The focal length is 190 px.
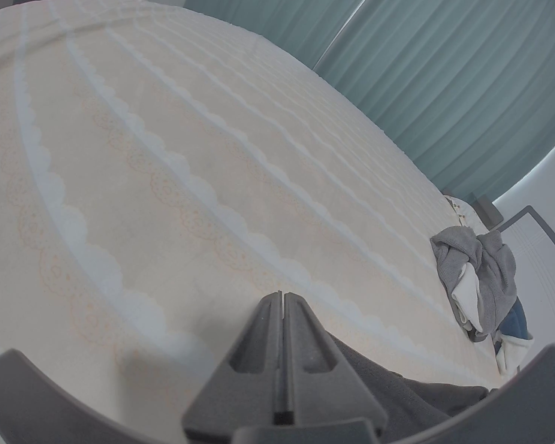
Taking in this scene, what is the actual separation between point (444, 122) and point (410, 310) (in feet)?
4.719

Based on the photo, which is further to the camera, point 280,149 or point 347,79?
point 347,79

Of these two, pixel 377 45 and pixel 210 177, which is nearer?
pixel 210 177

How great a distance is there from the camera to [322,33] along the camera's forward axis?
944 millimetres

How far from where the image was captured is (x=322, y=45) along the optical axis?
0.996 m

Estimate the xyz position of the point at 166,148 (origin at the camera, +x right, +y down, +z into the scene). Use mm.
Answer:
(-84, -53, 127)

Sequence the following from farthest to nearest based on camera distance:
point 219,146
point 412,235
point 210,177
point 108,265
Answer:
point 412,235 > point 219,146 > point 210,177 > point 108,265

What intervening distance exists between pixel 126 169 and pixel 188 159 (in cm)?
4.6

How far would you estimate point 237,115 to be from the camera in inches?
7.91

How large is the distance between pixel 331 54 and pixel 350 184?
1361 millimetres

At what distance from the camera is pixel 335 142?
12.60 inches

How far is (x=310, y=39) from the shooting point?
3.271ft

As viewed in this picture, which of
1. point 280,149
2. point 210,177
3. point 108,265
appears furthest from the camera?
point 280,149

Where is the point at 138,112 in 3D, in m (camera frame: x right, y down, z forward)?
(-0.120, -0.090, 0.128)

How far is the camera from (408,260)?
0.766 feet

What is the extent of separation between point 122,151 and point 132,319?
106 mm

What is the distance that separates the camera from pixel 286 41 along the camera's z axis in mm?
1072

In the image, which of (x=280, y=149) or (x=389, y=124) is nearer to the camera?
(x=280, y=149)

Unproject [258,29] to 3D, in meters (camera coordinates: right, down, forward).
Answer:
(-0.160, -1.503, 1.081)

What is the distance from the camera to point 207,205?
125 mm

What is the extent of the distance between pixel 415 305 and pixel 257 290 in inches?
7.68

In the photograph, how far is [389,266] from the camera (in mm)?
201

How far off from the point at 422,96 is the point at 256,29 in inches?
53.44
